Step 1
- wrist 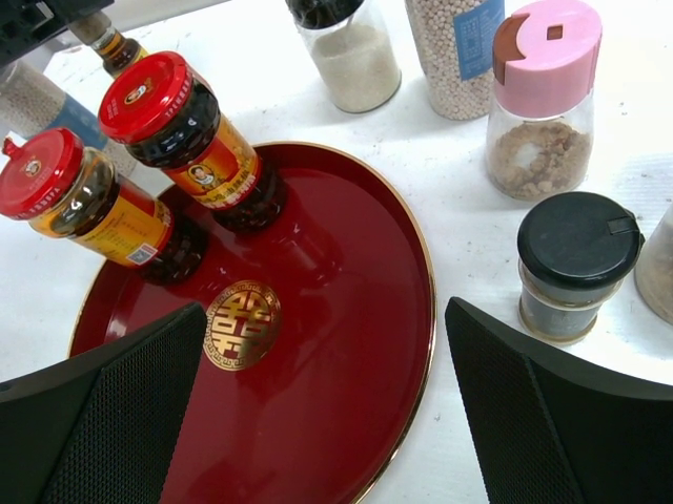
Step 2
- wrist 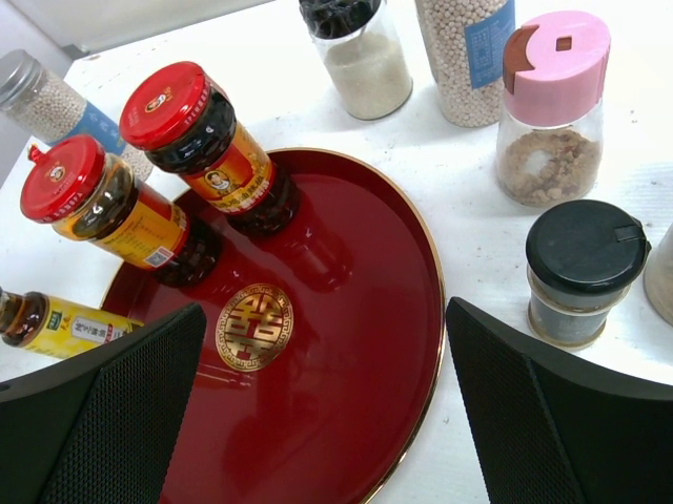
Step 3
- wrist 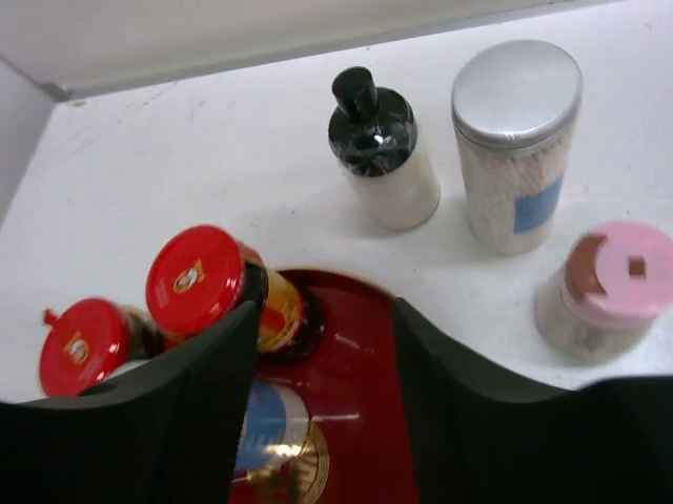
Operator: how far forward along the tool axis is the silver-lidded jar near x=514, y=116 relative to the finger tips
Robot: 8.9 centimetres
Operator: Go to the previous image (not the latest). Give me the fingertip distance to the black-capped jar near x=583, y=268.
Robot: 9.8 centimetres
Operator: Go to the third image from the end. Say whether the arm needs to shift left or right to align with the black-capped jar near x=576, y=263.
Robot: right
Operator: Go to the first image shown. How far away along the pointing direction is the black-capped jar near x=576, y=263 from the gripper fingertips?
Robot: 1.2 centimetres
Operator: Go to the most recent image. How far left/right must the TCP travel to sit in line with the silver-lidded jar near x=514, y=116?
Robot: right: 8.7 centimetres
